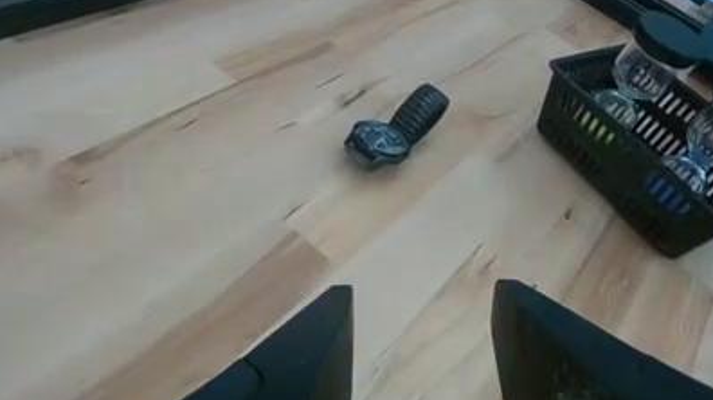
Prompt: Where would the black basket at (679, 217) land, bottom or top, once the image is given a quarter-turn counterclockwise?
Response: top

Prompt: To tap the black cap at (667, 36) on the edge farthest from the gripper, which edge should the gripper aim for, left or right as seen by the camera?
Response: right

